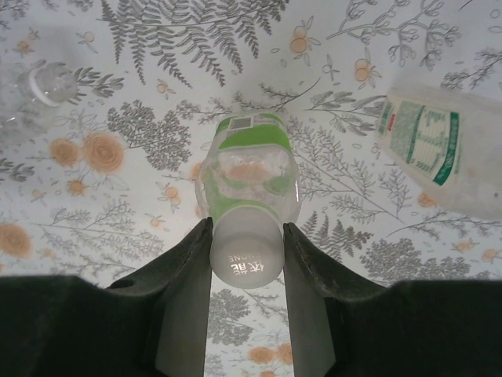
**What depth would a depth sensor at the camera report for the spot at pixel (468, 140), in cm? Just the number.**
15.0

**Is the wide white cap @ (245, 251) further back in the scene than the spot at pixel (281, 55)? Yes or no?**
no

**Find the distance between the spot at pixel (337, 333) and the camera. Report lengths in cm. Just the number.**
5.6

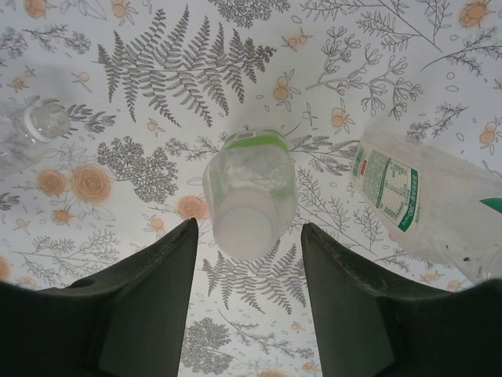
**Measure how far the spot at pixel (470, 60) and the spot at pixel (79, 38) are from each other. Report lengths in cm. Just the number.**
34.1

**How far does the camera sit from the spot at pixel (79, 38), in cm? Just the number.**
27.1

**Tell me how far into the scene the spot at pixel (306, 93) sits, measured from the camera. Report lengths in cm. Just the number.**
27.7

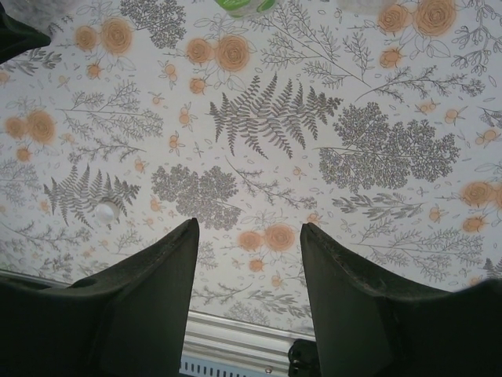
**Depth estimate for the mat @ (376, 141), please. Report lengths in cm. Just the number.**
35.9

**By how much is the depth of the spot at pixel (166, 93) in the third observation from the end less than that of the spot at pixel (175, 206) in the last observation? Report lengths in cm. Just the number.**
15.0

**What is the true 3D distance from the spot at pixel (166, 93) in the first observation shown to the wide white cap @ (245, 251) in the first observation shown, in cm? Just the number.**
20.2

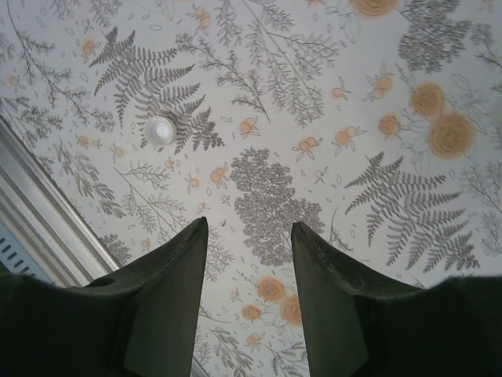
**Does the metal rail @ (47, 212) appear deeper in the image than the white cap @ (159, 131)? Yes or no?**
yes

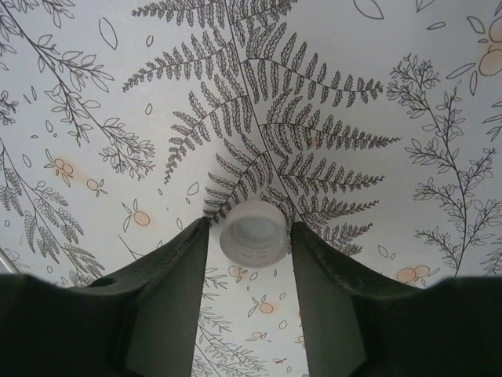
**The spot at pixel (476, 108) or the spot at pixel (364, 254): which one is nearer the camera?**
spot at pixel (476, 108)

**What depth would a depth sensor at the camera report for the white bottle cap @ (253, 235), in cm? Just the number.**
15.0

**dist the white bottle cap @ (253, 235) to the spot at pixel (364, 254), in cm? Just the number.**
5.8

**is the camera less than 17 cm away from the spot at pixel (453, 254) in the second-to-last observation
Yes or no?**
no

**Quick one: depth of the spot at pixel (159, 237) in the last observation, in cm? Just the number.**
16.0

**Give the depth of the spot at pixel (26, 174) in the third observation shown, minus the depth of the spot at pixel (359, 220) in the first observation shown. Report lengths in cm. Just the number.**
14.8

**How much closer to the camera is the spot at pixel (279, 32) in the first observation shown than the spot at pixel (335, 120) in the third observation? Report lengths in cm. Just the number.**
10.9

